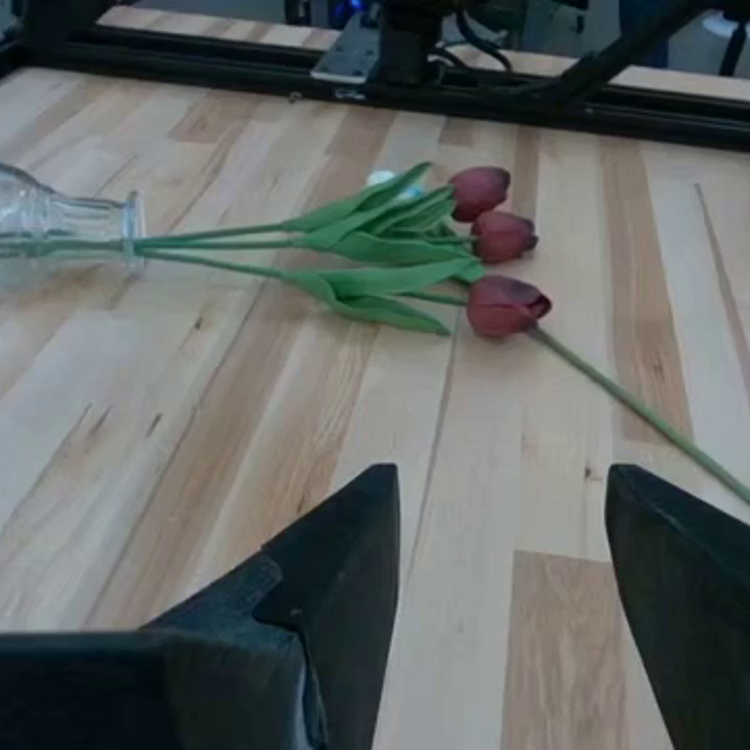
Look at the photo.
how wide the maroon tulip seen at (507, 303) is? A rough figure will do. about 34 mm
The maroon tulip seen at (507, 303): how long? A rough figure will do. about 49 mm
How far back from the lens is the maroon tulip seen at (507, 303)? A rough figure will do. about 385 mm
